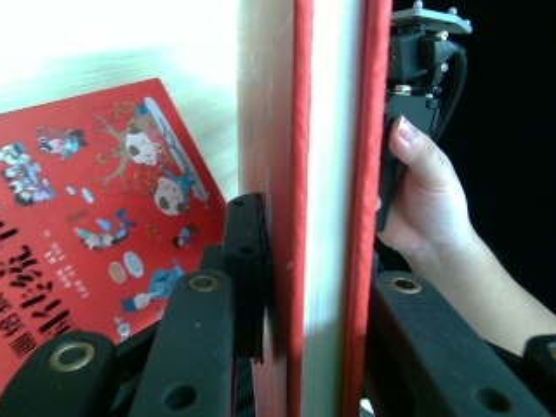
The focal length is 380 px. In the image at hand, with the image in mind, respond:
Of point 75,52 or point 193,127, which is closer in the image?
point 75,52

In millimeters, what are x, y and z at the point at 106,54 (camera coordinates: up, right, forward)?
(118, -132, 280)

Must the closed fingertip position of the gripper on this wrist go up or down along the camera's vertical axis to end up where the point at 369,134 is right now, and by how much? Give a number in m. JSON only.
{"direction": "up", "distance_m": 0.019}

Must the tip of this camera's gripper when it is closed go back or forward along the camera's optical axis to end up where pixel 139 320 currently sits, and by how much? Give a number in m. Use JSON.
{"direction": "forward", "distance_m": 0.108}

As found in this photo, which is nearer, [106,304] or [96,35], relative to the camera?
[106,304]

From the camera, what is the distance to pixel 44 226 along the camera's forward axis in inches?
7.65

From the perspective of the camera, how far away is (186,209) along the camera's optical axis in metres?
0.272

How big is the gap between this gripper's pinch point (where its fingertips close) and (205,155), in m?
0.233

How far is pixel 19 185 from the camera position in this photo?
19.0 centimetres

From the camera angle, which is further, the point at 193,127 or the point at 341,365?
the point at 193,127

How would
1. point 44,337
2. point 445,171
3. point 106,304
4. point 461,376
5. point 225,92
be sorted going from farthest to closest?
1. point 225,92
2. point 445,171
3. point 106,304
4. point 44,337
5. point 461,376

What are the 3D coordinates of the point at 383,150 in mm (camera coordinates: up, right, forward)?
(40, 72, 267)

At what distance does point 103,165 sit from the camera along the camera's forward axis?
23.0 centimetres

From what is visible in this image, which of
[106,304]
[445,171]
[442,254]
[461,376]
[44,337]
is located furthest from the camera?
[442,254]

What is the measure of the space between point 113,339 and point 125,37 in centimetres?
23.5

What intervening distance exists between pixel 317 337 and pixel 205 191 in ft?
0.777

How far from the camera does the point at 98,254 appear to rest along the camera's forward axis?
0.213m

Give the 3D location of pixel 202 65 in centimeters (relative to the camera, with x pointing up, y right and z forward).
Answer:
(13.7, -7.3, 35.7)

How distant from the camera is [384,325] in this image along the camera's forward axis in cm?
6.9

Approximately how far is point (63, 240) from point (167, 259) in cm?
6.8

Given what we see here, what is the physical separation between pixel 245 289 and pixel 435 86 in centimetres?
24.8

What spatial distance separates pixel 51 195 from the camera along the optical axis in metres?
0.201

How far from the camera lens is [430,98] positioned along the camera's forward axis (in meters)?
0.267

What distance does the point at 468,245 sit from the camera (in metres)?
0.310

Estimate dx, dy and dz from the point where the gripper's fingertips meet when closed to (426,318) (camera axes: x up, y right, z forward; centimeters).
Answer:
(-1.1, 2.4, -4.7)

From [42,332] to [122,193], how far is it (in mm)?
92

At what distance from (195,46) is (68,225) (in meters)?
0.228
